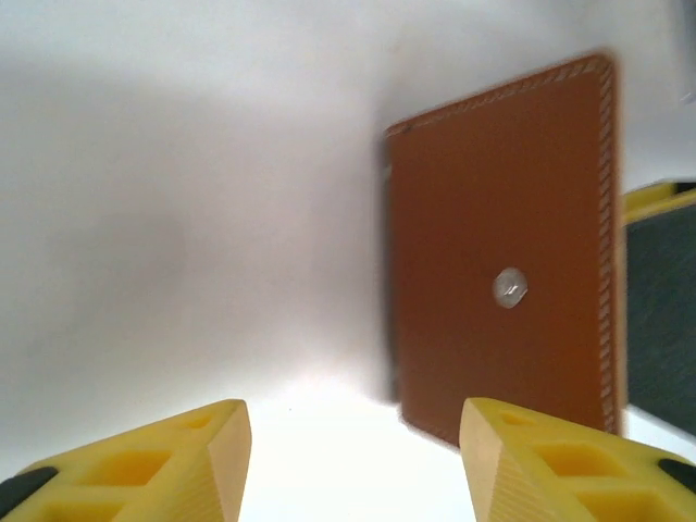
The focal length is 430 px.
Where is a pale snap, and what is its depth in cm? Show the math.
Location: (510, 288)
Endpoints: (495, 302), (524, 273)
Size in the image = sqrt((524 - 495)^2 + (302 - 273)^2) = 41 px
Physical size: about 1.1 cm
Depth = focal length * physical size / size in the image = 430 * 1.1 / 41 = 11.5 cm
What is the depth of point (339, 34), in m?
0.152
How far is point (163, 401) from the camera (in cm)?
12.8
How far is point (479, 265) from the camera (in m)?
0.121
